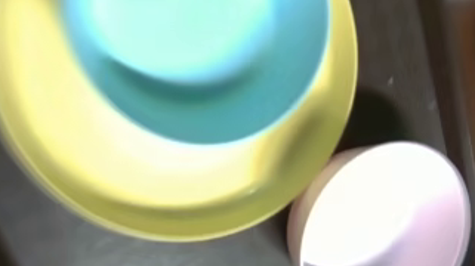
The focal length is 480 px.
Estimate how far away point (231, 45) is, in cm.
26.0
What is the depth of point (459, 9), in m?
0.33
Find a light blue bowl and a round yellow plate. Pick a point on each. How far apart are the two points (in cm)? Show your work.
Light blue bowl: at (197, 16), depth ≈ 25.0 cm
Round yellow plate: at (167, 191), depth ≈ 26.6 cm
Gap across the image ≈ 9.3 cm
Depth gap = 26.6 - 25.0 = 1.6 cm
Straight-line distance = √(gap across the image² + depth gap²) = √(9.3² + 1.6²) = 9.4 cm
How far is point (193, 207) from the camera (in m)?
0.27
